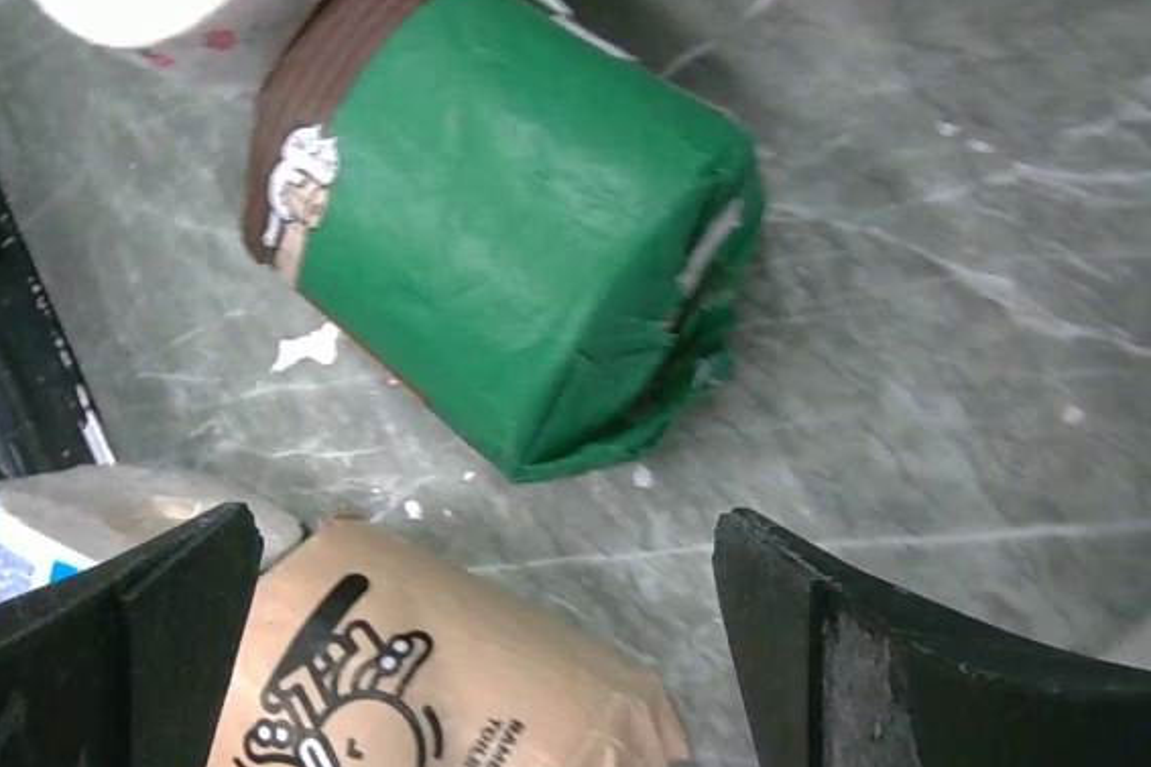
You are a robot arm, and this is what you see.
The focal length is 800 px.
**Tell me whether the tan-wrapped roll located at <430, 739> needs to go down or up in the image to reach the green-wrapped roll located at <511, 210>.**
up

**Is the green-wrapped roll located at <511, 210> too wide to fit between gripper fingers that open to 0.22 meters? Return a boolean.**
false

